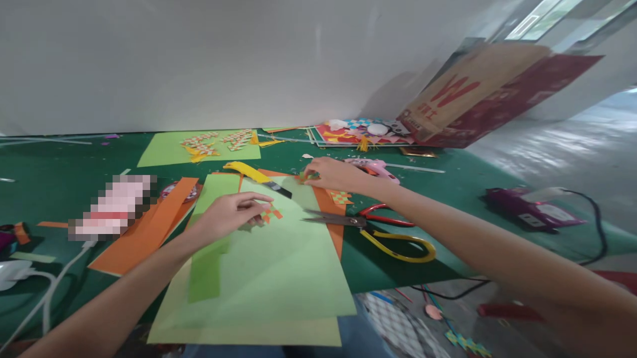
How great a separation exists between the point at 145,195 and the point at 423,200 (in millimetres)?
456

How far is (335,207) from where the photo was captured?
0.33 meters

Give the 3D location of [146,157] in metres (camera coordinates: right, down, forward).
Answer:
(-0.428, -0.076, 0.308)

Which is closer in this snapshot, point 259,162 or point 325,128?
point 259,162

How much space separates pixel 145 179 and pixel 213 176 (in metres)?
0.13

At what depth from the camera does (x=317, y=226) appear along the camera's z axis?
0.28 m

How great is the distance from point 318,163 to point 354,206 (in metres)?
0.13

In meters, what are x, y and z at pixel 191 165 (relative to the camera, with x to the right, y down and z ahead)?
(-0.304, -0.045, 0.326)

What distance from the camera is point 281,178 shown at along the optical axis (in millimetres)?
354

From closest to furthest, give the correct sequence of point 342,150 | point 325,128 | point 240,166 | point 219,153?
point 240,166 → point 219,153 → point 342,150 → point 325,128

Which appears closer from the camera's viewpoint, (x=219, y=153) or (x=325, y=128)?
(x=219, y=153)

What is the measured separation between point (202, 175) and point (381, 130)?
0.53 m

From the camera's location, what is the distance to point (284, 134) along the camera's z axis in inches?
20.59

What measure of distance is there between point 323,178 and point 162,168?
371mm

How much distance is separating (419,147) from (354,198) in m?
0.36

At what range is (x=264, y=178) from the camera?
337 millimetres

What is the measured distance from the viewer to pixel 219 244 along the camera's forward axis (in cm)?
21.0

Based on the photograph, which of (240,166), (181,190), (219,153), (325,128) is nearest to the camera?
(181,190)

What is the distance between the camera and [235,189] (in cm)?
30.3

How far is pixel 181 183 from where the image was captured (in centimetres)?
27.2

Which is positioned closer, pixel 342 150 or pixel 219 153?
pixel 219 153

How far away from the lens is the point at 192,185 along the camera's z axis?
0.902 feet

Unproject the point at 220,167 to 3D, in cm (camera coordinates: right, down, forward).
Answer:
(-23.3, -4.0, 34.3)
